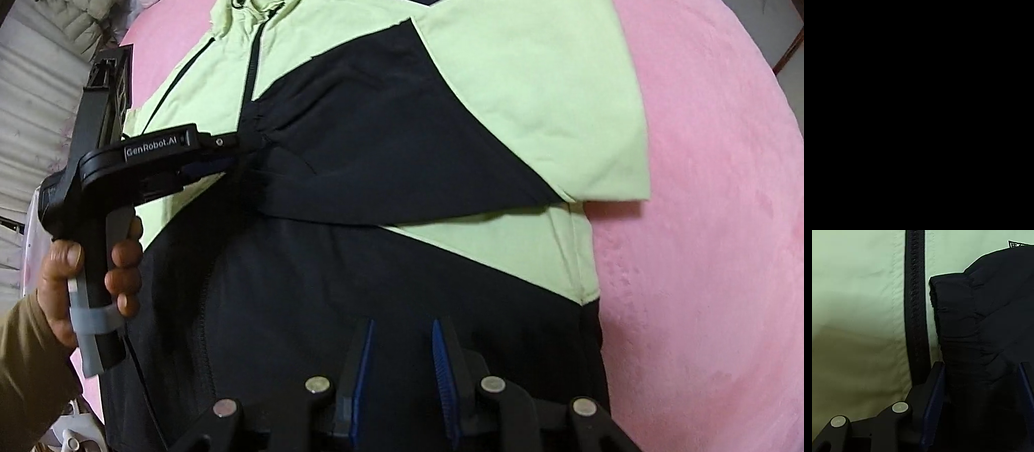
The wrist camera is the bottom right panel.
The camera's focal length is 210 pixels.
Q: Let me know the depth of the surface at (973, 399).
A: 4.9in
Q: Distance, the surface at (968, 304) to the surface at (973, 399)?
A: 2.3in
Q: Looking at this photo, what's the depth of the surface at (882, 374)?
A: 5.1in
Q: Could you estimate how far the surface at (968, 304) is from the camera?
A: 5.2in
